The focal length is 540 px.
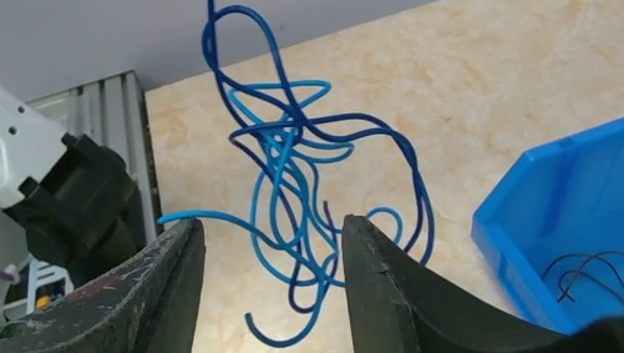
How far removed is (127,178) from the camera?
435 millimetres

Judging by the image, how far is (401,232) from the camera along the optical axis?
495mm

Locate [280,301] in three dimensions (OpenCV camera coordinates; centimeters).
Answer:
(-2.7, 10.6, 46.7)

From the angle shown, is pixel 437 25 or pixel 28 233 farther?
pixel 437 25

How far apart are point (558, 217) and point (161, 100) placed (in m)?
0.467

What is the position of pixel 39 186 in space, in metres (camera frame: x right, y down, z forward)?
(-0.197, 0.007, 0.380)

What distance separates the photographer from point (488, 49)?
64.5cm

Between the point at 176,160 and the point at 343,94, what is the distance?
0.206 meters

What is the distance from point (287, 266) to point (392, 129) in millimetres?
193

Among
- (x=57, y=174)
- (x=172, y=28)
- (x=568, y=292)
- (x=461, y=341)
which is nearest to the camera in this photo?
(x=461, y=341)

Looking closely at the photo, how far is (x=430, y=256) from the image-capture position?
1.556 feet

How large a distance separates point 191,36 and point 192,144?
178 millimetres

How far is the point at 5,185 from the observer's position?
1.200 feet

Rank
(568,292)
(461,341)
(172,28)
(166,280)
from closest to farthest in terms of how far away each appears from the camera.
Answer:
1. (461,341)
2. (166,280)
3. (568,292)
4. (172,28)

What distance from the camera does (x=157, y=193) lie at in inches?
22.39

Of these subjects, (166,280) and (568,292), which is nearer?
(166,280)

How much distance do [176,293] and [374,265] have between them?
40 millimetres

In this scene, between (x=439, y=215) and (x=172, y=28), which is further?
(x=172, y=28)

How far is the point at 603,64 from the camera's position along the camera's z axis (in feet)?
1.971

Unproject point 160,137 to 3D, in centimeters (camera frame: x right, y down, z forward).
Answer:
(-17.8, -4.5, 62.2)

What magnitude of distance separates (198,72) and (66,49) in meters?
0.174

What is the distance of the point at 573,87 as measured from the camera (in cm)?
58.4

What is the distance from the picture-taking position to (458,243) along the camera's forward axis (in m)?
0.480
